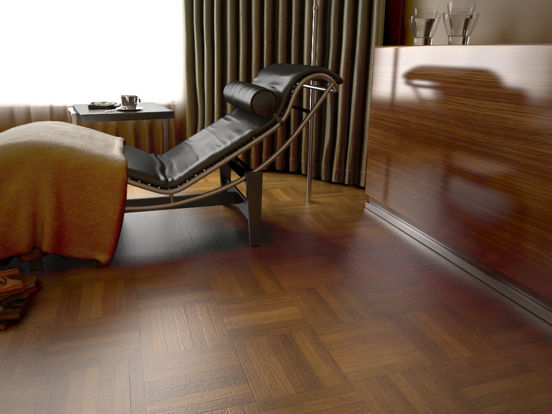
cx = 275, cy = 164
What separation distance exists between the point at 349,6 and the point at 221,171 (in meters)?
1.30

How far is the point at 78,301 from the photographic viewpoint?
1651 mm

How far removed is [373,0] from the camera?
2883 mm

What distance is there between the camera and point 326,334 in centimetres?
148

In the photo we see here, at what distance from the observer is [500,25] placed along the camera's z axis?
2.26 metres

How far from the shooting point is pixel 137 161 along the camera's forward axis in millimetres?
2126

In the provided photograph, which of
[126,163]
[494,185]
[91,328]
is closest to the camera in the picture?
[91,328]

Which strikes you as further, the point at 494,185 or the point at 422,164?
the point at 422,164

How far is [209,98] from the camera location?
352 cm

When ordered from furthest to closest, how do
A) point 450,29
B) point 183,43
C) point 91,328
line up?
point 183,43, point 450,29, point 91,328

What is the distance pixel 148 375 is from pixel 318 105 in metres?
1.30

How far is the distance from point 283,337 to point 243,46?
7.57ft

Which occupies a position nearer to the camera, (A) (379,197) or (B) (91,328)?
(B) (91,328)

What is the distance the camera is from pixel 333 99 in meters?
3.11

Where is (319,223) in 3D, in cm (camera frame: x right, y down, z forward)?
(22, 31, 245)

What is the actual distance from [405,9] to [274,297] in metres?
2.10

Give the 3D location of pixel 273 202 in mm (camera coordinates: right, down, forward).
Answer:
(-17, 224, 2786)

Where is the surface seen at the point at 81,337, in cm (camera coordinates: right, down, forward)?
(-59, 53, 144)

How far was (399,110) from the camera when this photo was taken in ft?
7.61

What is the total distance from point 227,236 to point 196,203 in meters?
0.24

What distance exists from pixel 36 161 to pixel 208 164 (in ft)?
2.17

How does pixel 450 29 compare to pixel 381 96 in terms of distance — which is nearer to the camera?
pixel 450 29

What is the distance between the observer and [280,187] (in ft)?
10.2
